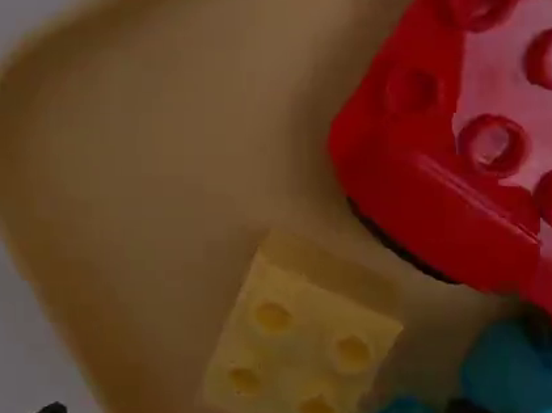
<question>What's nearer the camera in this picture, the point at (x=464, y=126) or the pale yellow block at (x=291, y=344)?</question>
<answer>the point at (x=464, y=126)</answer>
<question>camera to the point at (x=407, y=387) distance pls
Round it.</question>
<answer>~13 cm</answer>
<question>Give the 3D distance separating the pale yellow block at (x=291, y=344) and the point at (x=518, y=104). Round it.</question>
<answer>~6 cm</answer>
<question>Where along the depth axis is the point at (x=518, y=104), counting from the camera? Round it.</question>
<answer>~8 cm</answer>
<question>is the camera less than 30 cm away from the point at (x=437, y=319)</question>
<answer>yep</answer>
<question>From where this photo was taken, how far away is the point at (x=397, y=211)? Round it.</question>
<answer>~9 cm</answer>
